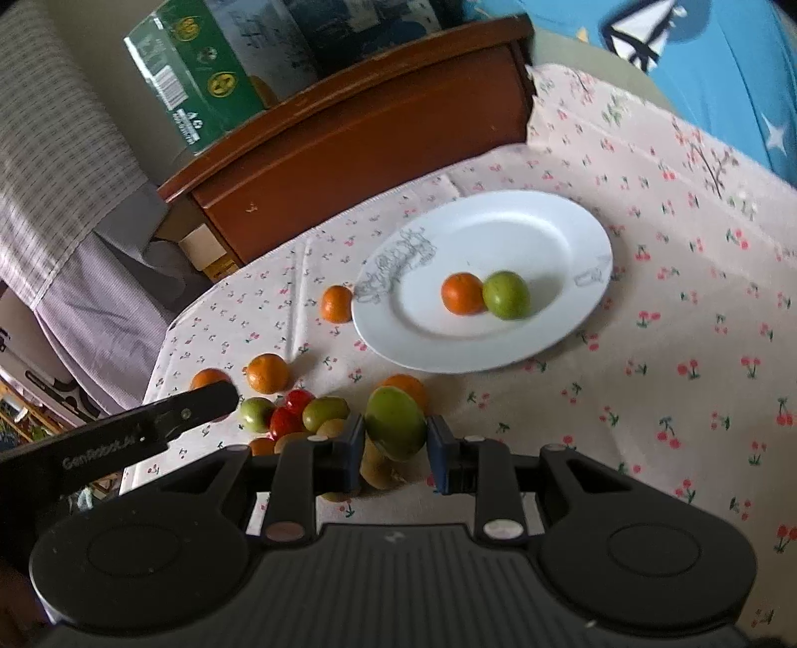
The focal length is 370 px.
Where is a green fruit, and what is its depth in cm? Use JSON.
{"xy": [394, 417], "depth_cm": 13.5}
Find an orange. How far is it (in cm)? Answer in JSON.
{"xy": [461, 291], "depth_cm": 23.7}
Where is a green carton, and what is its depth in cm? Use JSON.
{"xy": [181, 53], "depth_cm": 26.4}
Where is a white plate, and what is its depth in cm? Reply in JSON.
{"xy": [535, 235], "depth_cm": 27.5}
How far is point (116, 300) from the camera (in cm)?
51.8
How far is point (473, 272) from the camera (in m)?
0.276
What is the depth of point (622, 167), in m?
0.256
